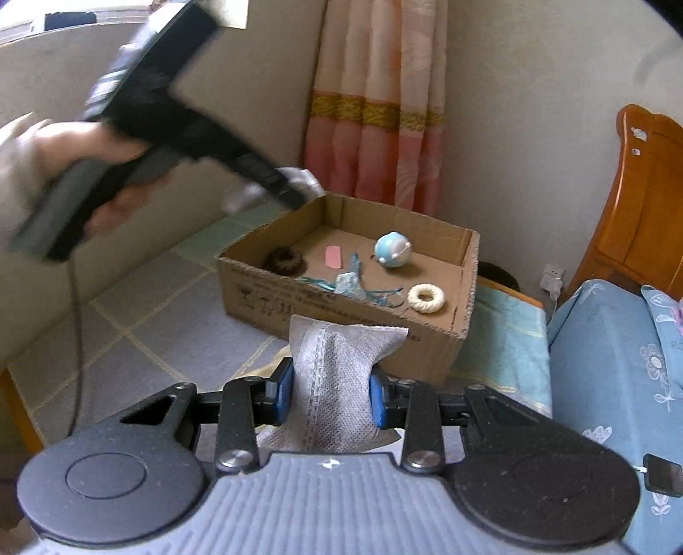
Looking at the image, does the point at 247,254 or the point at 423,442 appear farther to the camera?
the point at 247,254

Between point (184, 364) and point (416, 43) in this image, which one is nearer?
point (184, 364)

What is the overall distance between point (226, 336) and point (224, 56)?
0.47 meters

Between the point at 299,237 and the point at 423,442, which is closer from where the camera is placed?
the point at 423,442

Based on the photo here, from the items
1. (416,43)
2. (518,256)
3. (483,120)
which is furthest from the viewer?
(518,256)

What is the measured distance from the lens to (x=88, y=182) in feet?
0.44

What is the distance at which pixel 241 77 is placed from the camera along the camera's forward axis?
476 mm

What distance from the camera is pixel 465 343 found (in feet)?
1.15

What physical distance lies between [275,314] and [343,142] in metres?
0.56

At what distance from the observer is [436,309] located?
35.5 cm

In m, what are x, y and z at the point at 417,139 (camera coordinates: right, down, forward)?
(0.215, -0.384, 0.710)

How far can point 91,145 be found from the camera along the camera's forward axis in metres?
0.11

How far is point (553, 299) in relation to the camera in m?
1.01

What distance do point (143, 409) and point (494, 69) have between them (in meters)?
1.18

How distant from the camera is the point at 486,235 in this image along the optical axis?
1077mm

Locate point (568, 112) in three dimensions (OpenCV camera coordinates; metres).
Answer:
(0.783, -0.599, 0.700)

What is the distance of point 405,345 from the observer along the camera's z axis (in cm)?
27.3

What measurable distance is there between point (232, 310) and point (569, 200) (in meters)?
1.14

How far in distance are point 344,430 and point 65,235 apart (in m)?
0.20

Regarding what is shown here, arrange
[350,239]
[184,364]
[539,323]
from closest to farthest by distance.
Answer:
[184,364] → [539,323] → [350,239]

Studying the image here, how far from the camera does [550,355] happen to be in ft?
2.84

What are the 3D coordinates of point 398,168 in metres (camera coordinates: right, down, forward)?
(0.162, -0.304, 0.727)

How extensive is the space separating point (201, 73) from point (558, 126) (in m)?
1.05
